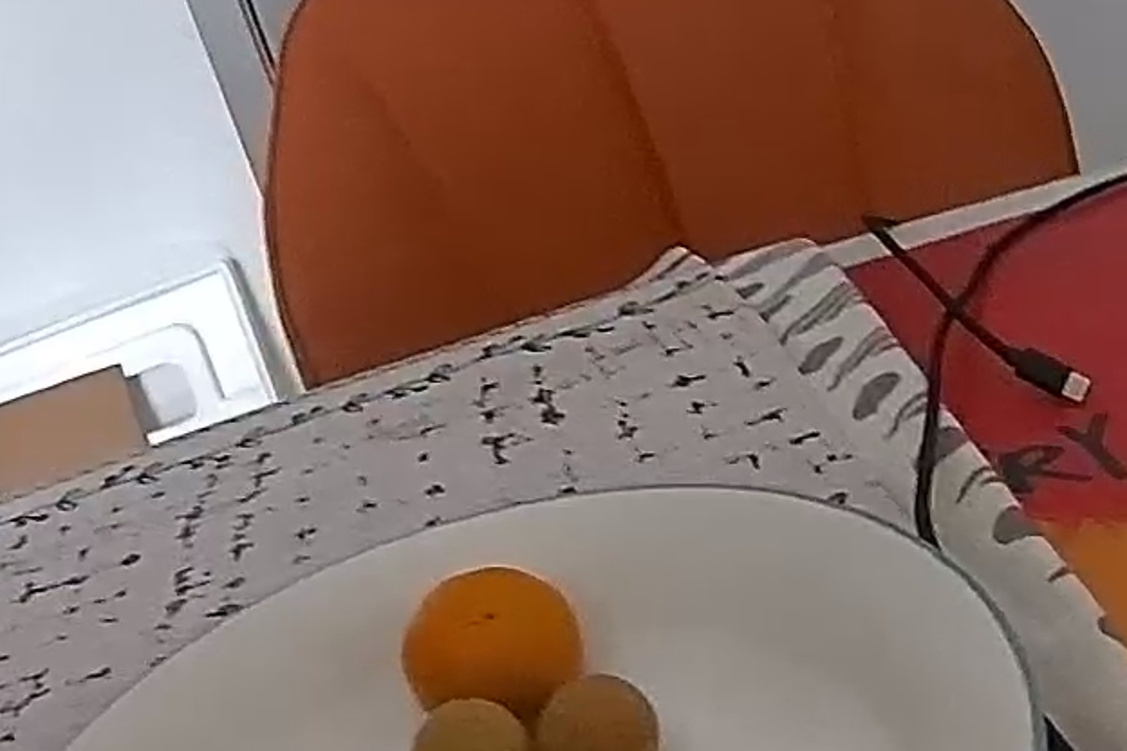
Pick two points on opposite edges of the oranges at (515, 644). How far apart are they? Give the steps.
True span ≈ 3.9 cm
Opposite edges: (405, 630), (584, 653)
Span in the image = √((584 - 405)² + (653 - 630)²) = 180 px
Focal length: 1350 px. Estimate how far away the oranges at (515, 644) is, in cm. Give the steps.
Depth = focal length × true span / span in the image = 1350 × 3.9 / 180 = 29.2 cm
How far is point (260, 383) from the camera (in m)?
1.814
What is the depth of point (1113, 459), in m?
0.333
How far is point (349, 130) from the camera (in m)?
0.741
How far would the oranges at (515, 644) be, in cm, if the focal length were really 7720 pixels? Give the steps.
Depth = focal length × true span / span in the image = 7720 × 3.9 / 180 = 167.3 cm
